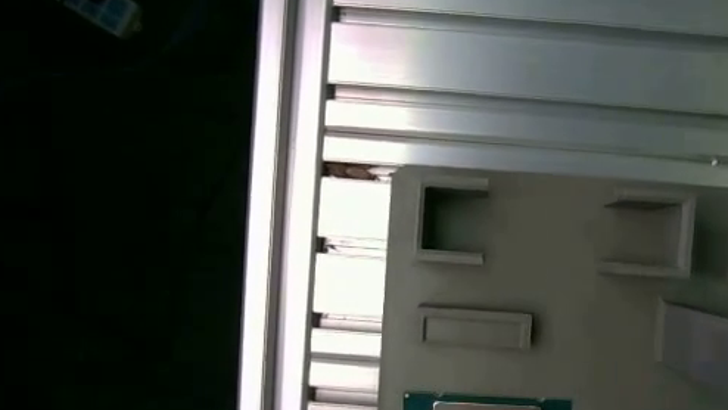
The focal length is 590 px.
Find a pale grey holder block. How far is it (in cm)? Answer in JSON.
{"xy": [650, 226], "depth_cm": 29.6}
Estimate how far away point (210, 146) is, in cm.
113.4
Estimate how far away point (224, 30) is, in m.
1.12
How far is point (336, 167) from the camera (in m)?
0.31
